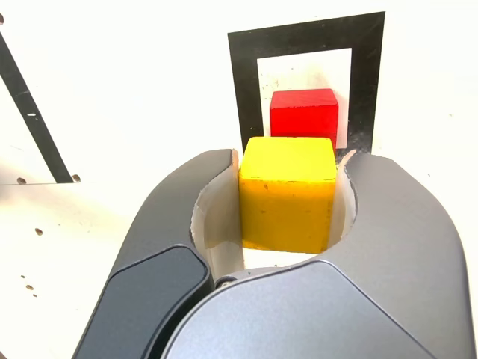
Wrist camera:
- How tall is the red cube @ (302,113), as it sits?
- About 0.045 m
